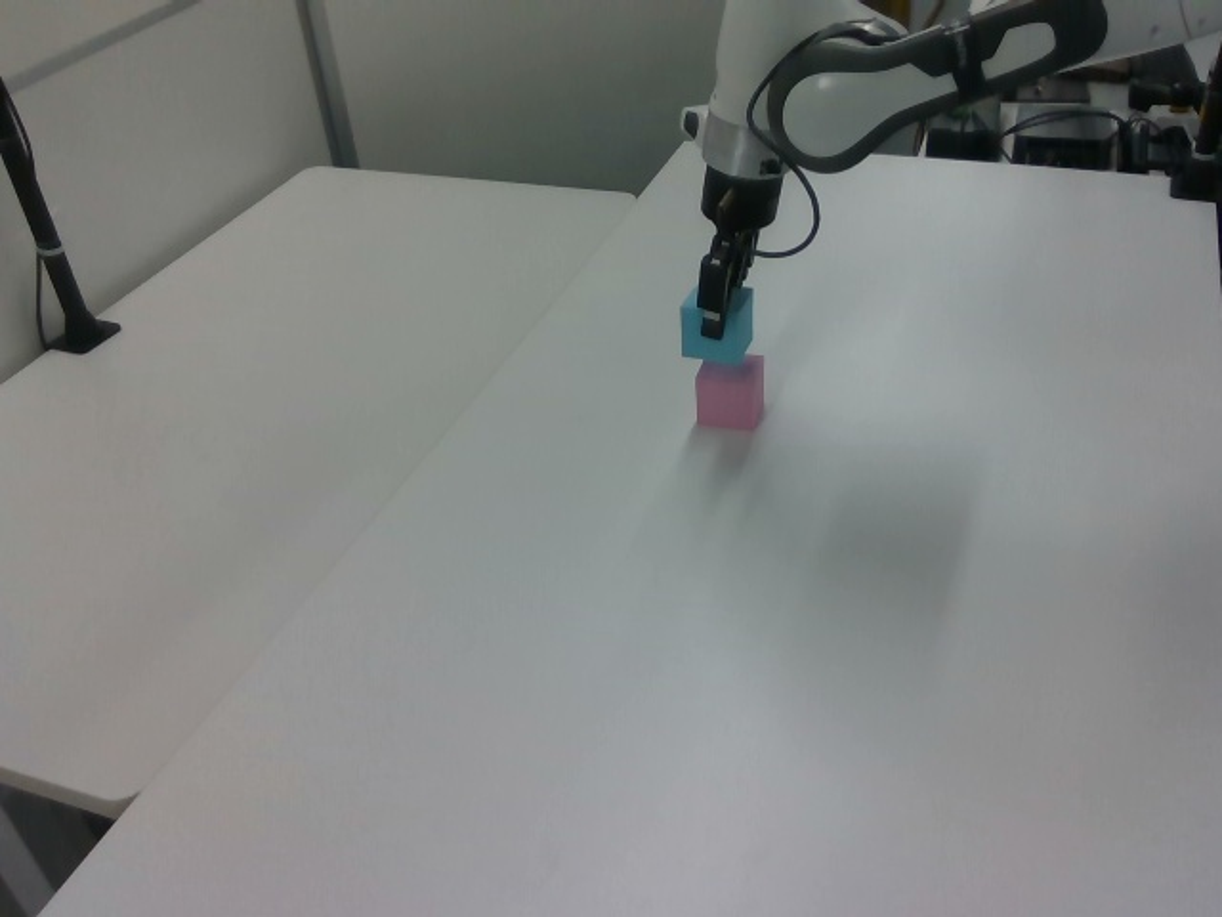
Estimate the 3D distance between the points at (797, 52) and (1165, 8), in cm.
29.1
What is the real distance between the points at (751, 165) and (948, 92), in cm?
21.5
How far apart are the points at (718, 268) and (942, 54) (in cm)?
29.7
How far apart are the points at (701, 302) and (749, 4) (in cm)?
28.0
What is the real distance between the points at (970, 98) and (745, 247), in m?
0.293
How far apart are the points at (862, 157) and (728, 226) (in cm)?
19.1
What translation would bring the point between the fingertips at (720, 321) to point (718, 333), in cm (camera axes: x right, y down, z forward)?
-0.5, 1.5, -3.1
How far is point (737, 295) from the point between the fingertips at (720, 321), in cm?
3.5
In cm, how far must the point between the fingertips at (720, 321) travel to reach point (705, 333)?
4.0
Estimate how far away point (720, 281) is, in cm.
111.7
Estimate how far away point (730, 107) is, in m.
1.046
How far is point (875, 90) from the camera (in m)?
0.906
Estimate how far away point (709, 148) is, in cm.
108.3
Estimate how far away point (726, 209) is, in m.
1.104
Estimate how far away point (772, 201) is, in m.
1.107
